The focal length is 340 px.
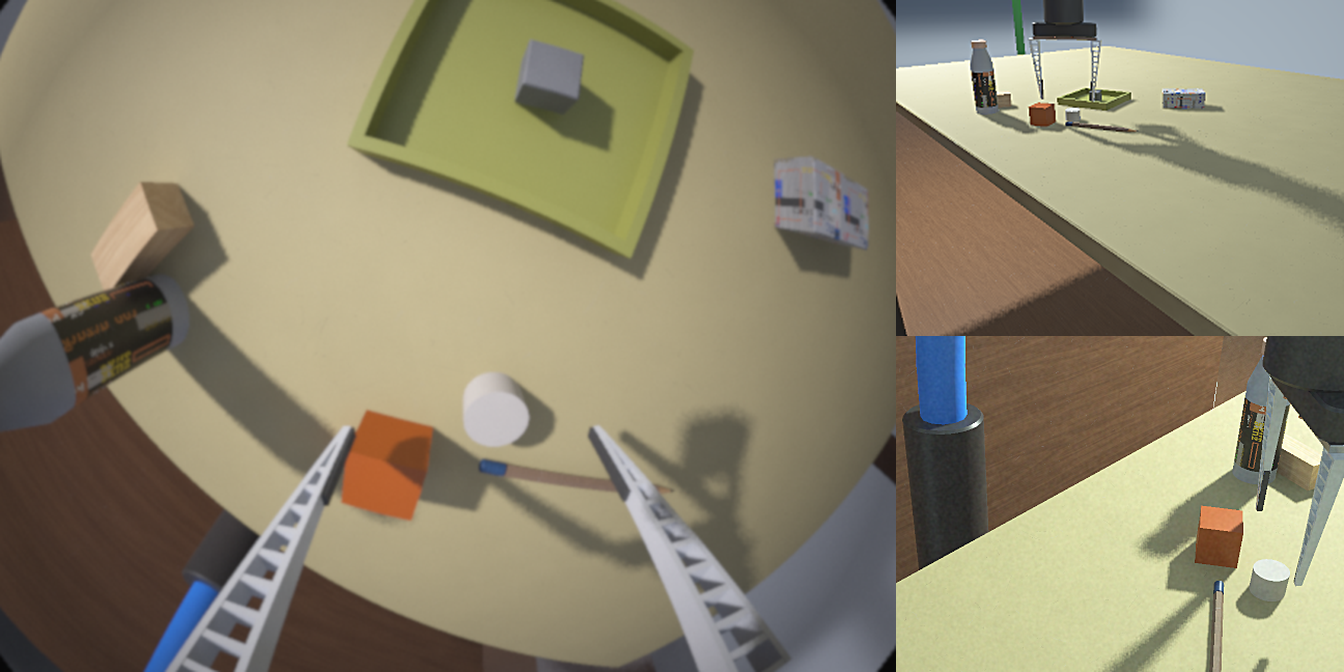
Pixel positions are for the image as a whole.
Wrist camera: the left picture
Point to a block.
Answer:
(549, 77)

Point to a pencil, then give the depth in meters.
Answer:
[550, 476], 0.180 meters

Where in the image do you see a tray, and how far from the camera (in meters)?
(529, 148), 0.129 meters

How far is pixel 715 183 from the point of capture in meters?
0.129

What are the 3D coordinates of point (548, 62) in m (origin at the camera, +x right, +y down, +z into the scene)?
(0.038, -0.104, 0.097)

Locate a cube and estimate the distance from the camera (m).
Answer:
(387, 465), 0.143 m

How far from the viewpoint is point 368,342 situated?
16.3cm

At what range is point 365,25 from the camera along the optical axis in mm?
112

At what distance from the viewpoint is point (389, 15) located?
11.0cm

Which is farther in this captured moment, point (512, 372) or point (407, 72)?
point (512, 372)

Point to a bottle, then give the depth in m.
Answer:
(84,352), 0.087 m

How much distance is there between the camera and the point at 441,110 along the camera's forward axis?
125 millimetres

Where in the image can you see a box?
(802,211)

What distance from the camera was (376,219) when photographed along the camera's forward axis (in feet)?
0.474

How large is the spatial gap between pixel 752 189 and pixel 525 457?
20.9cm

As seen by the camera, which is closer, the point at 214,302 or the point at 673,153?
the point at 673,153

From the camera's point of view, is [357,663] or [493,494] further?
[357,663]

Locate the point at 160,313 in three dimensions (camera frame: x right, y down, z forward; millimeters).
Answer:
(-154, -12, 138)

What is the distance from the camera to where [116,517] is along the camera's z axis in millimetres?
293

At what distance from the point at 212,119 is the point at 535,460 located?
10.37 inches

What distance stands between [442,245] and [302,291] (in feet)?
0.237

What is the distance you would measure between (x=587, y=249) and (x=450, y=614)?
330 millimetres

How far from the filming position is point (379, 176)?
138 mm
